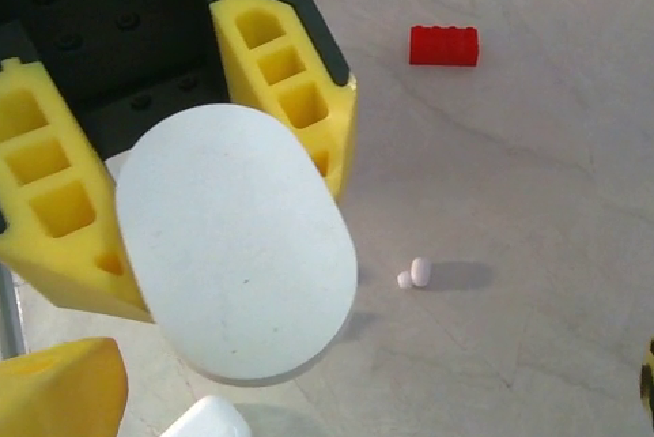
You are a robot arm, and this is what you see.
If the photo is revealed on screen with a downward wipe, which of the red brick at (443, 45) or the white earbud at (414, 272) shows up first?
Answer:
the red brick
Would the red brick at (443, 45) survive a crop that discards the left half of the image?
Answer:
yes
In a y-up frame laid over the photo, is the y component of the offset vector from the red brick at (443, 45) toward the white earbud at (414, 272) positive or negative?
Answer:
negative
